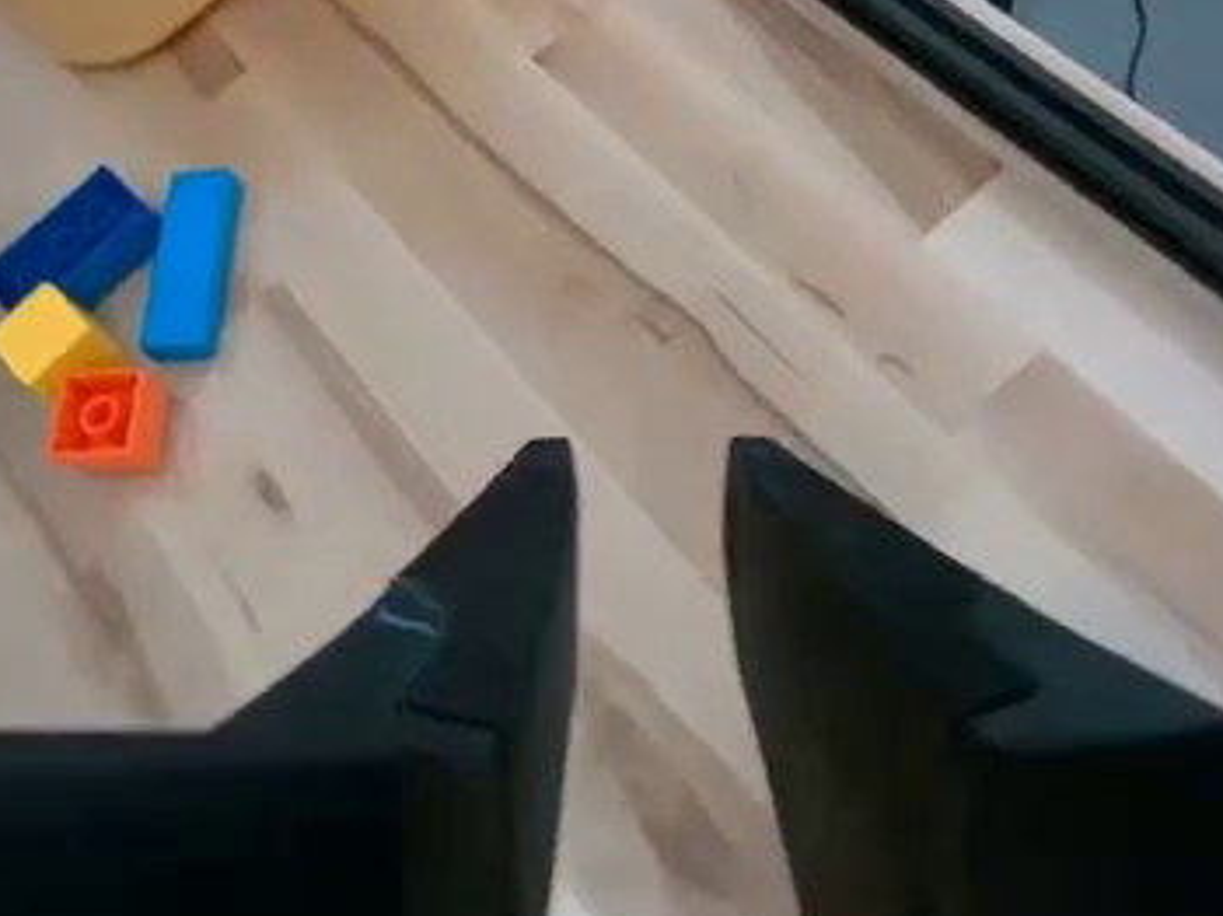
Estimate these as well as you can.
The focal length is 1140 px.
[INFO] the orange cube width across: 0.039 m
